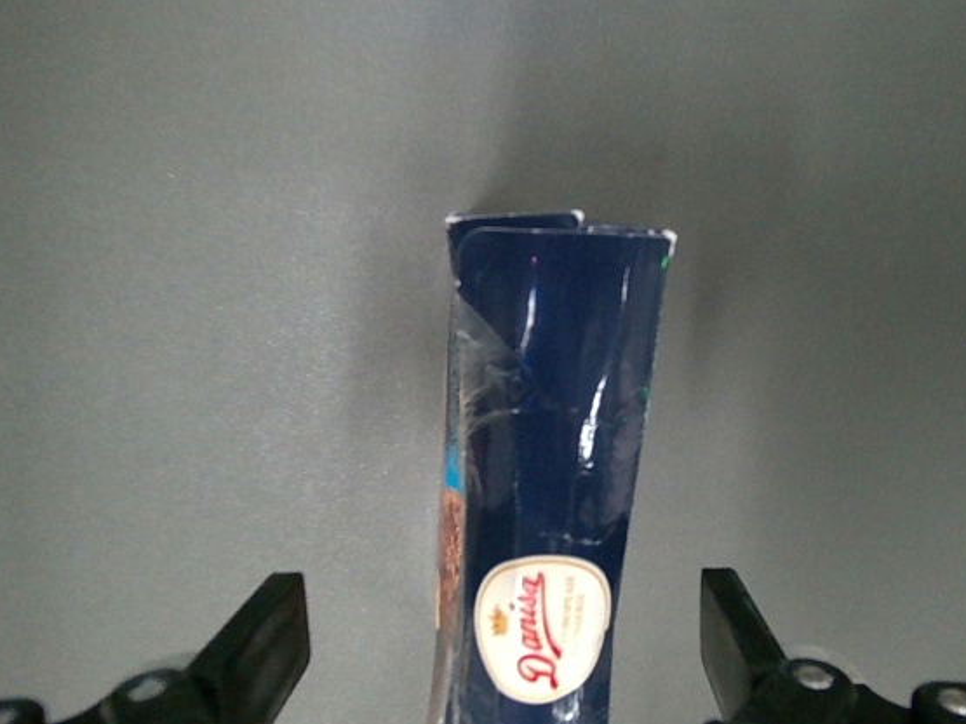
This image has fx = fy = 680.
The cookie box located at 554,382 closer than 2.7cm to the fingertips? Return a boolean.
False
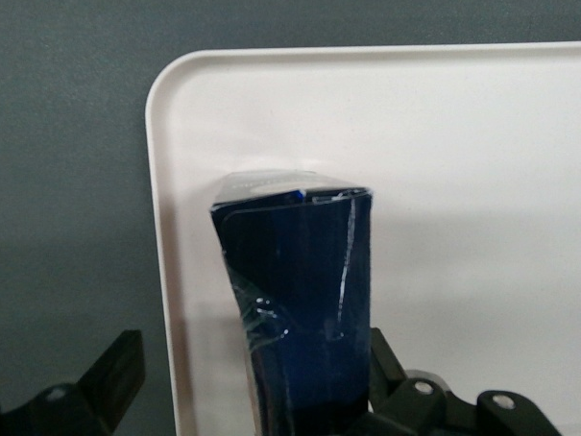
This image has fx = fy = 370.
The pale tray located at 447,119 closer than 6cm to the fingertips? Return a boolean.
False
